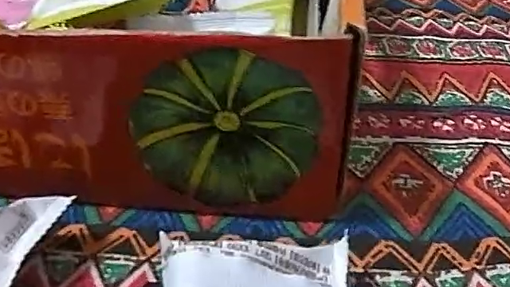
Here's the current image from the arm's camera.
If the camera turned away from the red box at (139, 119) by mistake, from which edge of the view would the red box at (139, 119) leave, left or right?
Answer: Left
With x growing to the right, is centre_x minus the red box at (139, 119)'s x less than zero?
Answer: No
